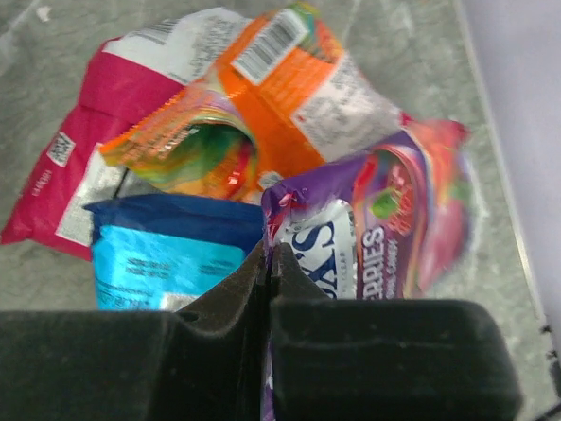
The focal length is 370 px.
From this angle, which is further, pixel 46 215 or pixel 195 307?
pixel 46 215

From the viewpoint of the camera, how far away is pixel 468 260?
0.34m

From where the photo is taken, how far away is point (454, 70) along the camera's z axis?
34.0cm

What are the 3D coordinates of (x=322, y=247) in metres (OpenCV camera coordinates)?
(0.017, 0.015, 0.154)

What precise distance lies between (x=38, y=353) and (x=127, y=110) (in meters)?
0.18

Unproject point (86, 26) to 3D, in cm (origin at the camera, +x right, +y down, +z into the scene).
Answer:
(-13.1, -12.5, 24.9)

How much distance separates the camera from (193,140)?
18.6 cm

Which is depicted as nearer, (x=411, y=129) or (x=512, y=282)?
(x=411, y=129)

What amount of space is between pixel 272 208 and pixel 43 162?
13.8cm

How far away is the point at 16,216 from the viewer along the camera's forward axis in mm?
207

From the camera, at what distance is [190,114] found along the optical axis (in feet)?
0.58

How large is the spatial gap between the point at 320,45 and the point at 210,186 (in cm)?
8.9

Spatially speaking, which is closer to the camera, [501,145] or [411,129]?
[411,129]

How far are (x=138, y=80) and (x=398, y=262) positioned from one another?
158 millimetres

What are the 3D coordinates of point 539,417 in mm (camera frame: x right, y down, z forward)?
(262, 210, 370)

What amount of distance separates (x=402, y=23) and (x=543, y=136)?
17.9 cm

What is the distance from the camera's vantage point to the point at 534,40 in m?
0.33

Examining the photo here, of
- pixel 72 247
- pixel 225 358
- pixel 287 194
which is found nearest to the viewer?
pixel 225 358

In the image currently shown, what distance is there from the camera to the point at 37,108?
241mm

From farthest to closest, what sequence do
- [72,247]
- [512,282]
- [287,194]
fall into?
[512,282] → [72,247] → [287,194]

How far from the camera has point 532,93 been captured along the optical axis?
34.9 centimetres

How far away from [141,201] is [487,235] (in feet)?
1.03

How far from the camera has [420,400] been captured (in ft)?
0.10
